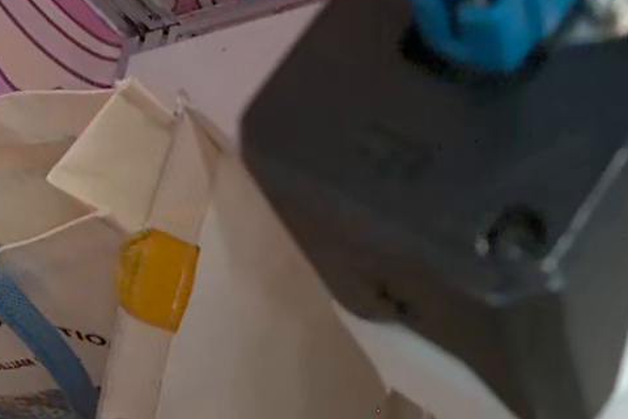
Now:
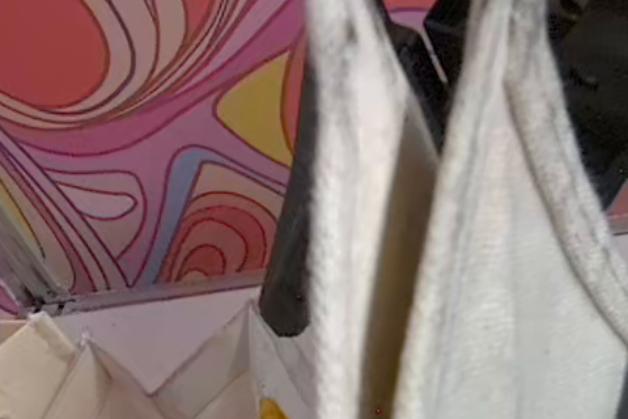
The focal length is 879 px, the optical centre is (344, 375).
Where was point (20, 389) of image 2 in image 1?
[122, 172]
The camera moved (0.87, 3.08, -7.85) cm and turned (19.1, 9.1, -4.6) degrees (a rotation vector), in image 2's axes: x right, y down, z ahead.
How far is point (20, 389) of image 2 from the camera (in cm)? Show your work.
Same point in image 1: (122, 172)
Lens distortion: small, but non-square pixels can throw off triangulation
Estimated depth: about 49.1 cm
